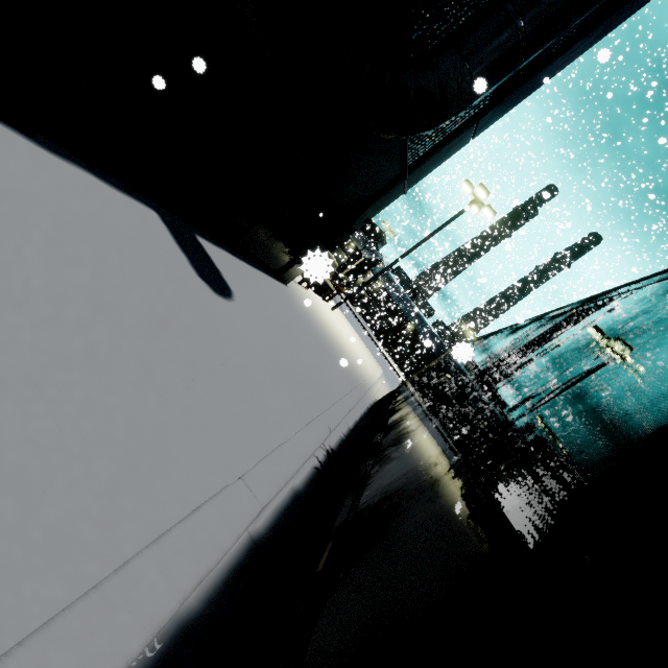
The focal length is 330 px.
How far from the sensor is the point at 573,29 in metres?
8.78

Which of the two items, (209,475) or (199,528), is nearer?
(199,528)

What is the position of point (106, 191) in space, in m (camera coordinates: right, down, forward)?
(-2.90, -1.82, 4.26)

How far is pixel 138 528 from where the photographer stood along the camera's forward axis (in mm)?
1919

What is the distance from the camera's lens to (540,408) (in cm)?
160

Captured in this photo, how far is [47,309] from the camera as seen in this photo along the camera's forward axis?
2342mm

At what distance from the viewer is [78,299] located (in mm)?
2668

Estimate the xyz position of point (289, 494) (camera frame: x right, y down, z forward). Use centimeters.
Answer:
(-51, 183, 382)

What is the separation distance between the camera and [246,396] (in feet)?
13.2

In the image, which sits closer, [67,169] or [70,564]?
[70,564]

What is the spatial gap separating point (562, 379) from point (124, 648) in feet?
8.08

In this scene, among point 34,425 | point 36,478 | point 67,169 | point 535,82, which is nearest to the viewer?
point 36,478

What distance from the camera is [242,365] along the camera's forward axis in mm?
4461

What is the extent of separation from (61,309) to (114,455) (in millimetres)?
1193

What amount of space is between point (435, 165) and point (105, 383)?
10.8 meters

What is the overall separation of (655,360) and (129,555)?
2.63m

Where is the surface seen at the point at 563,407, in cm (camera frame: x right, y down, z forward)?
(99, 32, 144)

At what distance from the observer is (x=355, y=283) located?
56.4 meters

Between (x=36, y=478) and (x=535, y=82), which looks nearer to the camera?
(x=36, y=478)

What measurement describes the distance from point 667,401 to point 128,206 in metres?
5.55

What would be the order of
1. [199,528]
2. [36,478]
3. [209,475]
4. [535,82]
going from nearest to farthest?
[36,478] → [199,528] → [209,475] → [535,82]

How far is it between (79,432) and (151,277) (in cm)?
231

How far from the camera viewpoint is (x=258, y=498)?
295 centimetres
